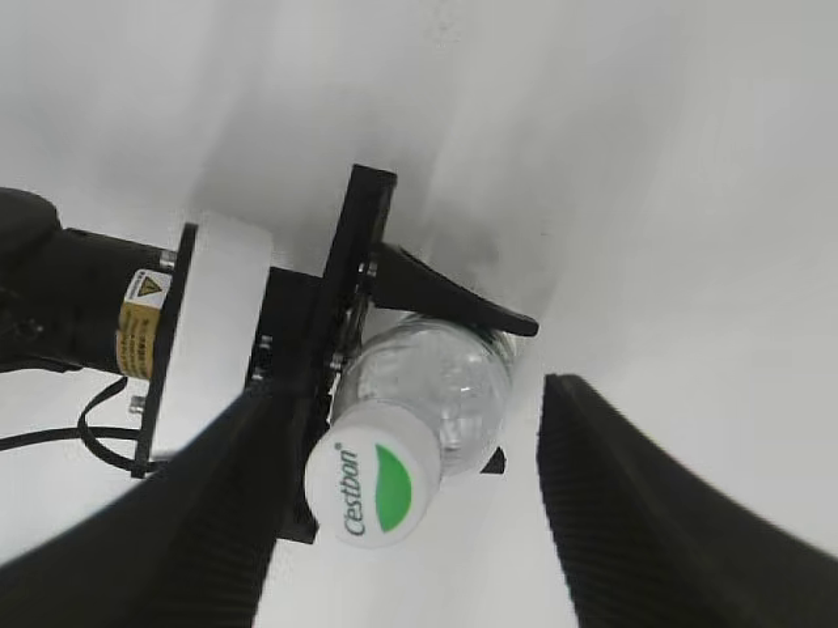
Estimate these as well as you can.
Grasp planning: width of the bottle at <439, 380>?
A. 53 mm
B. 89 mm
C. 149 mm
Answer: A. 53 mm
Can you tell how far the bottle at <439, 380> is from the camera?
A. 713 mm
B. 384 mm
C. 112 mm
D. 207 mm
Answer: D. 207 mm
